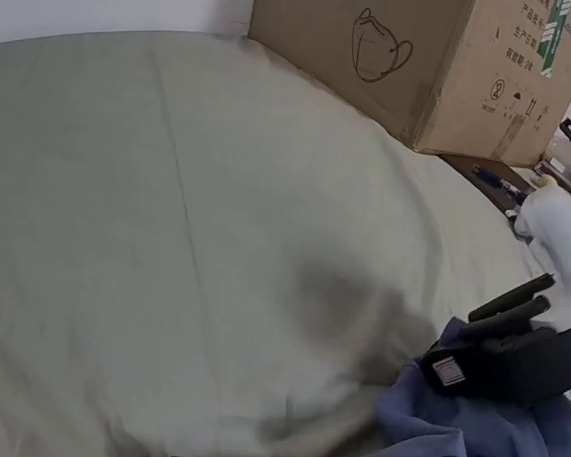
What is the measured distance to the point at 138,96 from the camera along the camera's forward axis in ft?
1.586

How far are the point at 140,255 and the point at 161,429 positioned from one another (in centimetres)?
12.9

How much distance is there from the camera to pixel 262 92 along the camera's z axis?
0.606 m

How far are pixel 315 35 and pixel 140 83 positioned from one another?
0.418m

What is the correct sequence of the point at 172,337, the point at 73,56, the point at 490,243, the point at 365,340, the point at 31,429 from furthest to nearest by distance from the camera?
the point at 73,56, the point at 490,243, the point at 365,340, the point at 172,337, the point at 31,429

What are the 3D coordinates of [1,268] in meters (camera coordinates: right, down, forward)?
(-0.189, 0.022, 0.212)

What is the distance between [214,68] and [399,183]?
37.8 centimetres

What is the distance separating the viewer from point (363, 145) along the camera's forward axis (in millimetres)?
545

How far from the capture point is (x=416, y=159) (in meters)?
0.582

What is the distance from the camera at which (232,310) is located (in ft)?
0.819

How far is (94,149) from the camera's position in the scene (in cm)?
35.7

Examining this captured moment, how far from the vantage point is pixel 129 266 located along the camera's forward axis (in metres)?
0.251

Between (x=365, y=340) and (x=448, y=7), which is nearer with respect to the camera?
(x=365, y=340)

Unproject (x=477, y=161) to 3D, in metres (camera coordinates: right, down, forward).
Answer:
(0.370, -0.134, 0.703)

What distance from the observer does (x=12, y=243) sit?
0.761 feet

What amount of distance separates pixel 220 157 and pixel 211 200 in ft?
0.262

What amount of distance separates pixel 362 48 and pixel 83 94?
1.588 feet

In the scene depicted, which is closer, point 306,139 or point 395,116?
point 306,139

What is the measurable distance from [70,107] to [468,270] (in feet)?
1.602

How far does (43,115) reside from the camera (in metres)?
0.391

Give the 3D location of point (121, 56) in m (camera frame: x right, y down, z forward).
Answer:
(-0.267, -0.319, 0.617)

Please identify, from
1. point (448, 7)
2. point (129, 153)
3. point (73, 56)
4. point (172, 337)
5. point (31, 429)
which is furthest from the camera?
point (73, 56)

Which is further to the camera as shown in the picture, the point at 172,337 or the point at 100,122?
the point at 100,122
